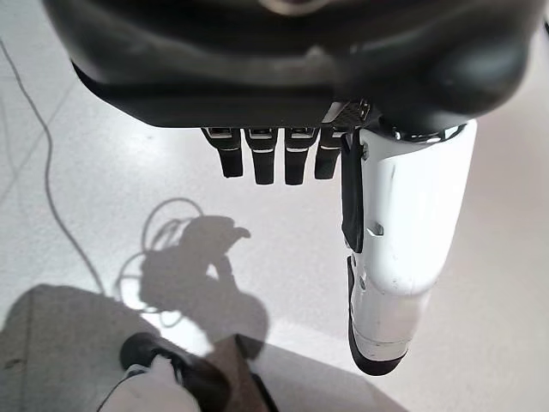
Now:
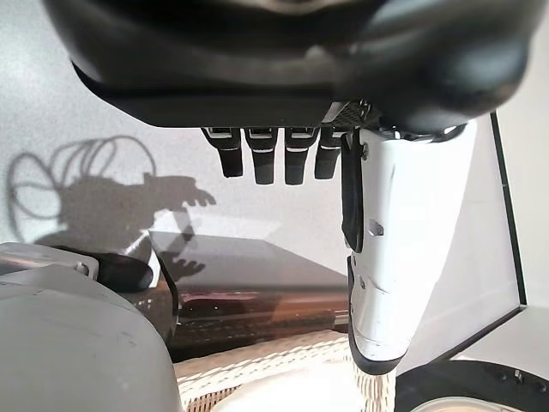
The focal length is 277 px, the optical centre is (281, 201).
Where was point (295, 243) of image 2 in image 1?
[404, 391]
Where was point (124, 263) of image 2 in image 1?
[204, 374]
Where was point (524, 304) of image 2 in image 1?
out of view
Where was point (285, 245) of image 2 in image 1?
[391, 390]
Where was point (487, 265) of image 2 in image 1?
out of view
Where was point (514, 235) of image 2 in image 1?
out of view
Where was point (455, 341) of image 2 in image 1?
out of view
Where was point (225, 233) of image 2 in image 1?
[320, 356]
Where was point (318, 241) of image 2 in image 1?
[434, 395]
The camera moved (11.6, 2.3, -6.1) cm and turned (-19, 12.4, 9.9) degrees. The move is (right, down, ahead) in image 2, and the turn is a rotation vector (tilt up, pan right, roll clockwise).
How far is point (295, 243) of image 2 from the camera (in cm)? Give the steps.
Match in image 1: (404, 391)
Lens distortion: small
Corrected for the turn = (404, 391) rotated by (19, -12.4, -9.9) degrees = (344, 256)
Parallax in x = 344 - 295 = 49 px
Pixels from centre = 344 - 281 = 63 px
Depth = (focal length · move right - pixels from centre · move ahead) / parallax = (277 · 11.6 - 63 · (-6.1)) / 49 = (3213.2 - (-384.3)) / 49 = 3597.5 / 49 = 73.4 cm
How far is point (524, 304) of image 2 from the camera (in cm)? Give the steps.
Match in image 1: out of view, so can't triangulate
Estimated depth ≈ 144.7 cm
